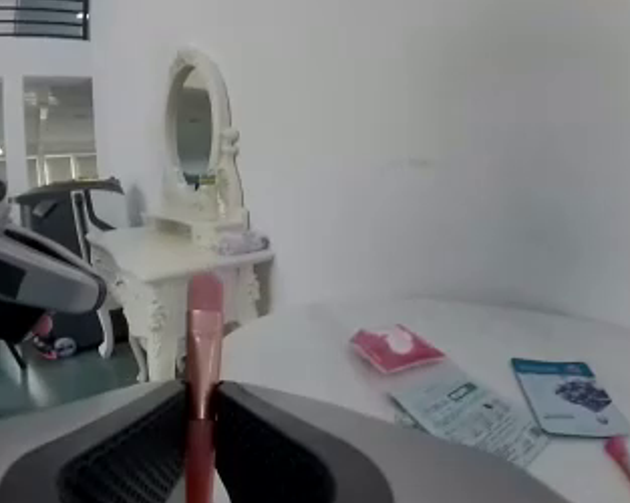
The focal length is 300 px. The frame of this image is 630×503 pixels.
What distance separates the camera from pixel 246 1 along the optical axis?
34.29 inches

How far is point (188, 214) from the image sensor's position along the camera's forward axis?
3.857 ft

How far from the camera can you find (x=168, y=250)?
0.981 metres

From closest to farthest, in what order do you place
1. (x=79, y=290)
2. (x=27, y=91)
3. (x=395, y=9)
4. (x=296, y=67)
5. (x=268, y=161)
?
1. (x=79, y=290)
2. (x=395, y=9)
3. (x=296, y=67)
4. (x=268, y=161)
5. (x=27, y=91)

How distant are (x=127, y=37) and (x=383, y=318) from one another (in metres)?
2.411

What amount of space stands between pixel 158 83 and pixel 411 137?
56.41 inches

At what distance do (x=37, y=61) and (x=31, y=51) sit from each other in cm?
14.9

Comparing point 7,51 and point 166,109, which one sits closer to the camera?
point 166,109

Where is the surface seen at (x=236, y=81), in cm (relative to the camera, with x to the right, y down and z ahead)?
(-25.1, -62.0, 99.0)

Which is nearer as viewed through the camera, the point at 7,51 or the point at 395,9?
the point at 395,9

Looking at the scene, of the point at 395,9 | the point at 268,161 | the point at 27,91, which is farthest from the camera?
the point at 27,91

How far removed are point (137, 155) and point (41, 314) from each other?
1.964 metres

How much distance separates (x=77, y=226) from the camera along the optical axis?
1373mm

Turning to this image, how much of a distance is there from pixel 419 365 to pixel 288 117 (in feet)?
2.466

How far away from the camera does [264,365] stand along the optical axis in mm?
381

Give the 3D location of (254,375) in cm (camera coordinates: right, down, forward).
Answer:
(-6.8, 15.3, 35.7)

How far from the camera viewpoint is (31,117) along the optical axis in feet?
8.473

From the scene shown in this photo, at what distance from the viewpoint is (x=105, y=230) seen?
1493 mm

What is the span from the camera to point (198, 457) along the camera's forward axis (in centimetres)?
9.7

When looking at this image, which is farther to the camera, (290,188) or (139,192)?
(139,192)

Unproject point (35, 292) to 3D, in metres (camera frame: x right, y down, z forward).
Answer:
(-0.156, 0.026, 0.123)

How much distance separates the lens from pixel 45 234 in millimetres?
1236

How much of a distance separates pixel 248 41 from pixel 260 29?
0.068 metres
